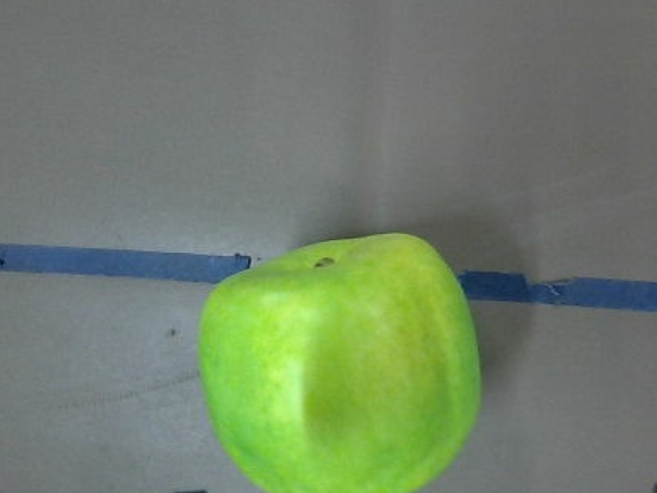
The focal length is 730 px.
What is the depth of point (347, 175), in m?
0.250
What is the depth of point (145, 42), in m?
0.256
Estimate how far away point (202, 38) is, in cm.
25.3
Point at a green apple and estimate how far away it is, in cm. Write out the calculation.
Pixel: (340, 375)
Edge pixels: (209, 408), (474, 342)
Span in pixels = sqrt((474 - 209)^2 + (408 - 342)^2) = 273 px
True span ≈ 7.4 cm
Distance = focal length * true span / span in pixels = 730 * 7.4 / 273 = 19.8 cm
